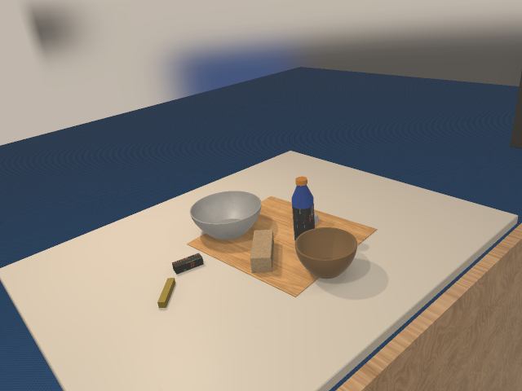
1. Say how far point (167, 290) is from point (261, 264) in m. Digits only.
0.229
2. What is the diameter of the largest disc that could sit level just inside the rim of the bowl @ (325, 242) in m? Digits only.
0.137
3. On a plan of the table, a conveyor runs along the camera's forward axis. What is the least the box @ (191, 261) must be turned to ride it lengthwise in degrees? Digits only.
63
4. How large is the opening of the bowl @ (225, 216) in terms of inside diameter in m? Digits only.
0.197
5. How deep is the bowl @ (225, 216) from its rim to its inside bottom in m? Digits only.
0.072
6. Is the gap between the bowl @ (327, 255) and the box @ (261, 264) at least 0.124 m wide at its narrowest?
no
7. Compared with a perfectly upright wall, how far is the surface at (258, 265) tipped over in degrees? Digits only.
0
